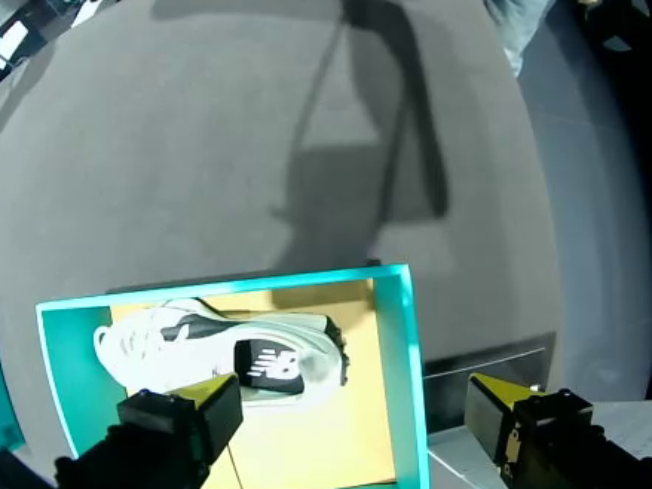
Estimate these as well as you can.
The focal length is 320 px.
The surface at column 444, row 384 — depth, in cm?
34.8cm
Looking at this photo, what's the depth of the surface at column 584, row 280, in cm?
110.8cm
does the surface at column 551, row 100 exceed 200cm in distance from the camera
Nope
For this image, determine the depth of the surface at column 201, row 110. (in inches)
15.1in
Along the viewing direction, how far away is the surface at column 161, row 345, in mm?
269mm
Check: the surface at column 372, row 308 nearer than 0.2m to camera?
Nope
